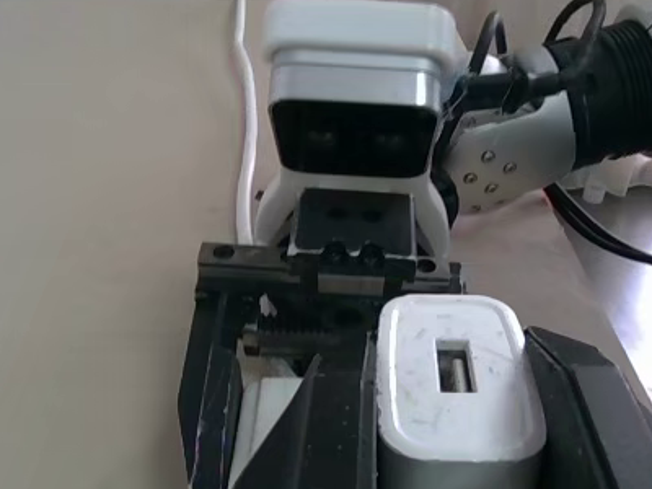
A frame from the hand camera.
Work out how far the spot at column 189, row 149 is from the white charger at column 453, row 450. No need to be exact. 32 cm or so.
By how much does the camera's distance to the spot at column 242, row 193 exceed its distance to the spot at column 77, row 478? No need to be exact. Approximately 14 cm.
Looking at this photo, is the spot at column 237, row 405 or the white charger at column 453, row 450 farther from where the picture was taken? The spot at column 237, row 405 is the farther one.
